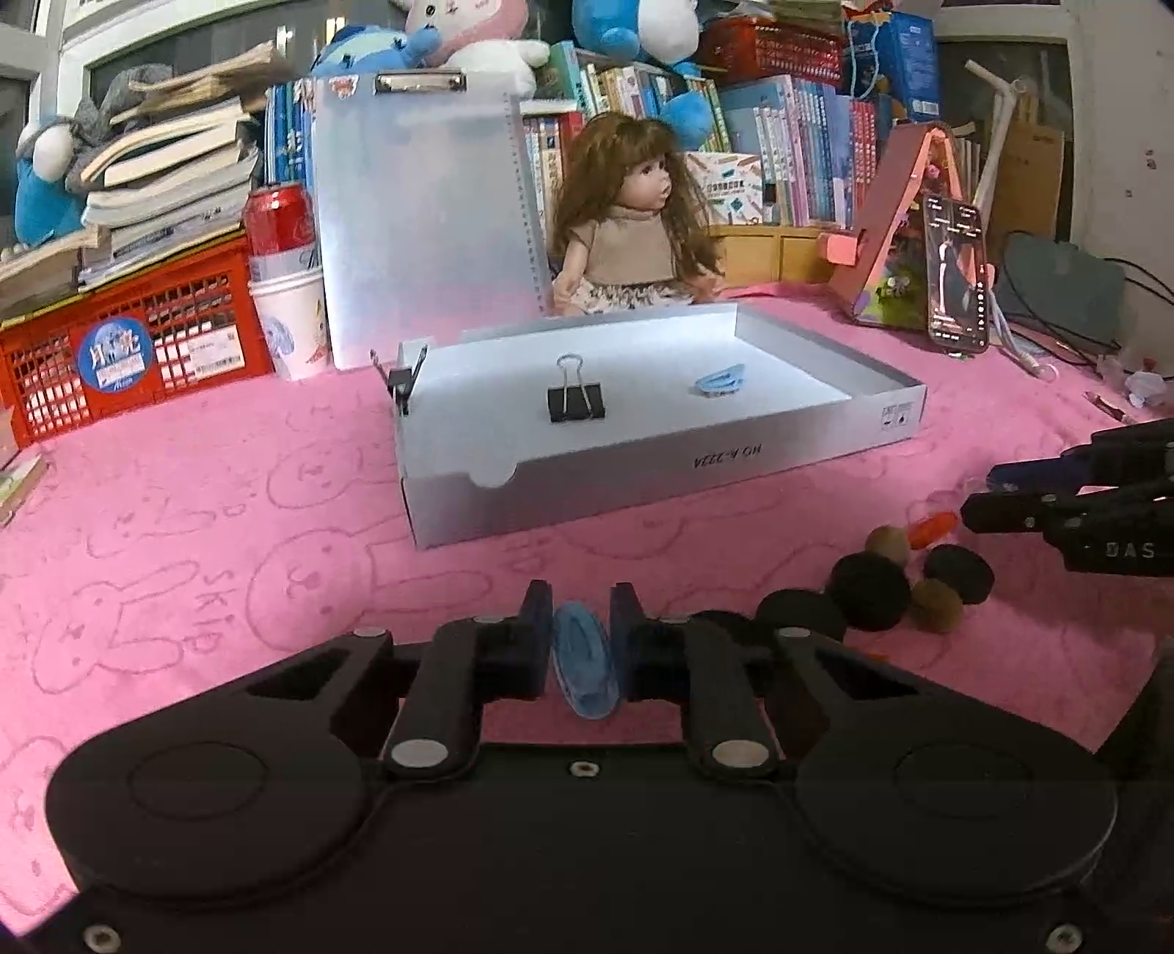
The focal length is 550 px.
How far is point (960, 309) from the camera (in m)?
0.446
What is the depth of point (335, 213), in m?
0.439
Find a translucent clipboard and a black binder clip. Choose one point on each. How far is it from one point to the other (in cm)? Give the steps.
Translucent clipboard: at (425, 203), depth ≈ 47.7 cm
Black binder clip: at (572, 402), depth ≈ 33.4 cm
Offset across the image ≈ 26.1 cm
Depth offset = 47.7 - 33.4 = 14.3 cm
Distance = √(offset across the image² + depth offset²) = √(26.1² + 14.3²) = 29.8 cm
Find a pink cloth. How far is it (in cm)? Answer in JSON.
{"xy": [193, 541], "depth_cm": 23.1}
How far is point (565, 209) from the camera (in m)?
0.513
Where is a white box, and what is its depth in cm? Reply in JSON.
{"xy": [687, 448], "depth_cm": 24.4}
